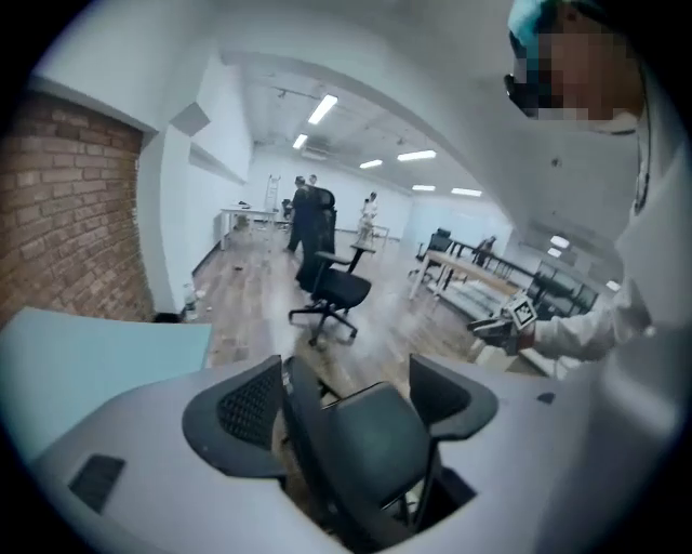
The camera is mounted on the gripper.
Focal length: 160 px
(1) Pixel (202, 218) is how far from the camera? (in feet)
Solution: 6.3
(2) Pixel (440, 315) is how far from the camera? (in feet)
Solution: 7.0
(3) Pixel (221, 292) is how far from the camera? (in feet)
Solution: 5.2
